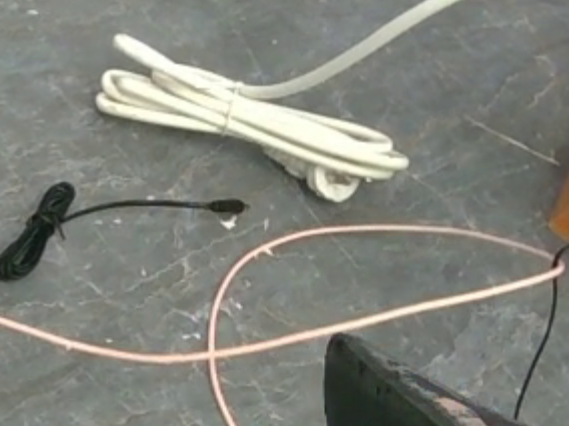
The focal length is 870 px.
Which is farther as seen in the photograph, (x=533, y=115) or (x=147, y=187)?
(x=533, y=115)

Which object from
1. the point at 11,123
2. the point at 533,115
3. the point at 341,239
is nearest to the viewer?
the point at 11,123

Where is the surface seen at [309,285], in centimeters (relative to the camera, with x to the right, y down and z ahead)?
(1.1, 4.0, 49.1)

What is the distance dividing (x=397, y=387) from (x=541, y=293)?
1.499 feet

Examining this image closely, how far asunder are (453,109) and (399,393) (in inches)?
20.42

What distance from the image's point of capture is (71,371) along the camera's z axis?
0.402 metres

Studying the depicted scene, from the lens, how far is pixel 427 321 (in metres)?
0.511

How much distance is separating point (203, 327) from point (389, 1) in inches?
12.58

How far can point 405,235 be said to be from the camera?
1.774 ft

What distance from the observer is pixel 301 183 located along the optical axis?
0.529 meters

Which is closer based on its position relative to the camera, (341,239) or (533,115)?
(341,239)

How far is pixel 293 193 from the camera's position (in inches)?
20.56

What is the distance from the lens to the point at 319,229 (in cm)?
51.5

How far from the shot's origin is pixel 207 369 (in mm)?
435

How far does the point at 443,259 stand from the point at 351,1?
20.9cm

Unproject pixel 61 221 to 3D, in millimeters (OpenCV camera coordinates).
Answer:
(-115, 4, 437)

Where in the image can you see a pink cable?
(329,335)

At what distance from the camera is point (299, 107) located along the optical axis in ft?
1.848
